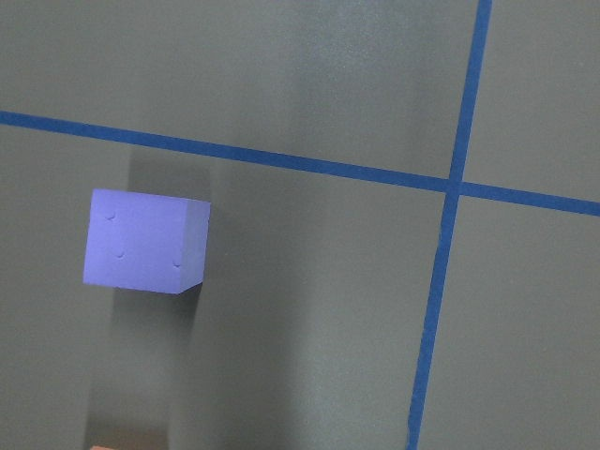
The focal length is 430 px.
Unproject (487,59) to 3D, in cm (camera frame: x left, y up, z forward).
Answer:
(-14.1, 12.4, 32.5)

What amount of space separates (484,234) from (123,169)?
28.1 centimetres

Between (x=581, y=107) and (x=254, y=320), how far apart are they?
11.62 inches

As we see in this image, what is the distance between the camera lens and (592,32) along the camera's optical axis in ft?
1.059

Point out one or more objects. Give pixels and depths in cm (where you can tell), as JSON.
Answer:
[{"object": "orange block", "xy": [102, 448]}, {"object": "purple block", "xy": [146, 242], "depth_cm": 27.2}]

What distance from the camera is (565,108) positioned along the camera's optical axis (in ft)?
1.063

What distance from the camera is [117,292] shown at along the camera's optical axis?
0.335m

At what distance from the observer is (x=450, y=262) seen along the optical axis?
0.328 metres

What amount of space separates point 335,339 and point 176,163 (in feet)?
0.597

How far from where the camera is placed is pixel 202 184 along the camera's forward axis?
0.333 metres

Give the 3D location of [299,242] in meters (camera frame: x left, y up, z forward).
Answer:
(0.001, -0.015, 0.331)

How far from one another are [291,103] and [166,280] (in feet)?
0.525

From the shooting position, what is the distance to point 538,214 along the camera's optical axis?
325mm

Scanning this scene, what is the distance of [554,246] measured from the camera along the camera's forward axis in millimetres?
326

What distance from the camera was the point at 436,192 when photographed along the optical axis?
328mm
